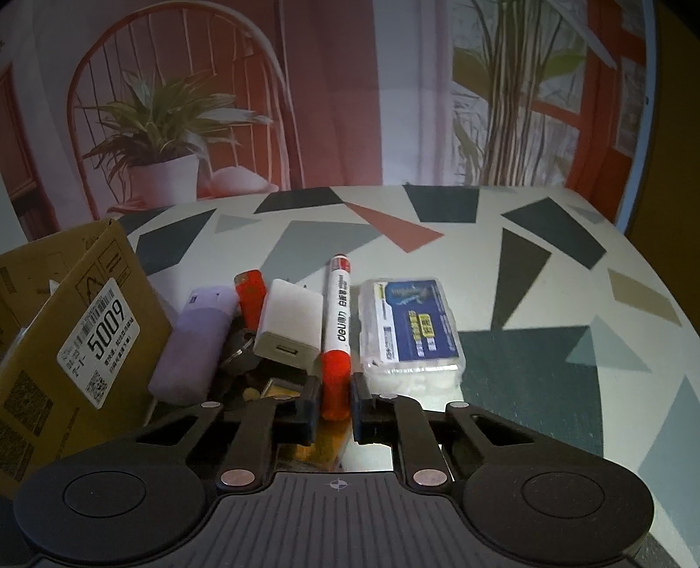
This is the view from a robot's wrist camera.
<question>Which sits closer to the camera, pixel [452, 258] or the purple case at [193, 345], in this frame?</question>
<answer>The purple case at [193, 345]</answer>
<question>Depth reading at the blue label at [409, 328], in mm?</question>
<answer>181 millimetres</answer>
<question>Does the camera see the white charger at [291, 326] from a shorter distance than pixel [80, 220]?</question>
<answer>Yes</answer>
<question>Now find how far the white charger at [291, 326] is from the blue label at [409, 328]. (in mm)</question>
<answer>68 millimetres</answer>
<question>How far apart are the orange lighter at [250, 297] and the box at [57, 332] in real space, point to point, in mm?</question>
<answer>149 millimetres</answer>
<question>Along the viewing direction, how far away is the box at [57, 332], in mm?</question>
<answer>106 millimetres</answer>
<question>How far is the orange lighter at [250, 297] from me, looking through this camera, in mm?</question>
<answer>242 millimetres</answer>
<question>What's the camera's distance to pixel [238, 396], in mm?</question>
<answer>184 millimetres</answer>
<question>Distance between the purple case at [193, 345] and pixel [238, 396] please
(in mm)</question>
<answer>45 millimetres</answer>
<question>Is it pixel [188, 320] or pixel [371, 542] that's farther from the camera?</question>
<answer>Pixel [188, 320]</answer>
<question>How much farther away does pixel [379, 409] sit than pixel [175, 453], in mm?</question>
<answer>37 millimetres</answer>
